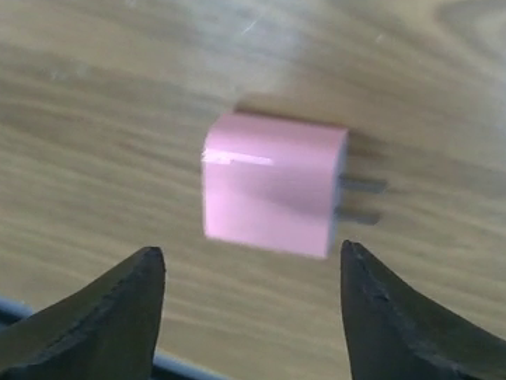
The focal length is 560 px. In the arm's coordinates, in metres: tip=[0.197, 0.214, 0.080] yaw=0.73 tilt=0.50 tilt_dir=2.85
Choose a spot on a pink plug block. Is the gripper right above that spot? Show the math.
Pink plug block: pixel (272, 170)
Where the gripper would land: (280, 204)
Gap right in the image: about -0.003 m
Gap up in the image: about 0.012 m
Image right, in the arm's axes = (cos(yaw), sin(yaw)) = (cos(0.73), sin(0.73)) = (0.745, 0.667)
Image up, in the arm's axes = (-sin(yaw), cos(yaw)) = (-0.667, 0.745)
Move = gap right * image right + gap up * image up = -0.003 * (0.745, 0.667) + 0.012 * (-0.667, 0.745) = (-0.010, 0.007) m
Target = tip + move = (0.197, 0.214) + (-0.010, 0.007) = (0.187, 0.221) m
Distance to move = sqrt((-0.010)^2 + 0.007^2) = 0.012 m
Lined up (within 0.02 m)? 0.012 < 0.02, so yes
